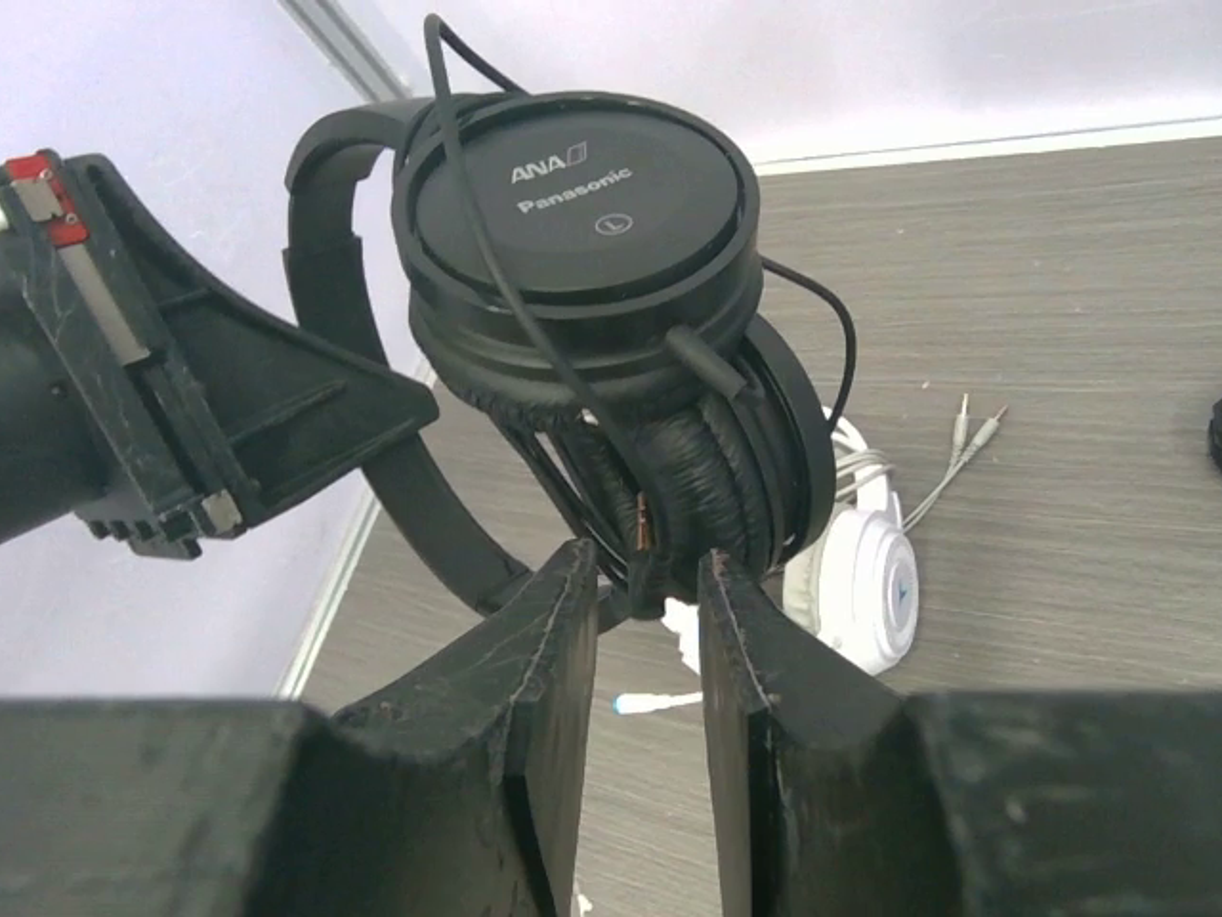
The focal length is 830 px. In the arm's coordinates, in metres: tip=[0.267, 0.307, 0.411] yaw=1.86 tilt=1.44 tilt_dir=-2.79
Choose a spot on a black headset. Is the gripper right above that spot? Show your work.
Black headset: pixel (577, 199)
Where the gripper would land: (959, 837)
Offset right in the picture ≈ 0.005 m, after correcting for the viewing angle (in raw pixels, the point is left of the landing spot)
Offset up in the picture ≈ 0.055 m
Picture right, in the arm's axes = (cos(yaw), sin(yaw)) = (cos(1.86), sin(1.86)) = (-0.285, 0.958)
Picture up, in the arm's axes = (-sin(yaw), cos(yaw)) = (-0.958, -0.285)
Move = offset right × picture right + offset up × picture up = 0.005 × (-0.285, 0.958) + 0.055 × (-0.958, -0.285) = (-0.054, -0.011) m
Goal = tip + move = (0.267, 0.307) + (-0.054, -0.011) = (0.213, 0.296) m
Distance to move = √((-0.054)² + (-0.011)²) = 0.055 m
Lined up (within 0.02 m)? 0.055 ≥ 0.02, so no
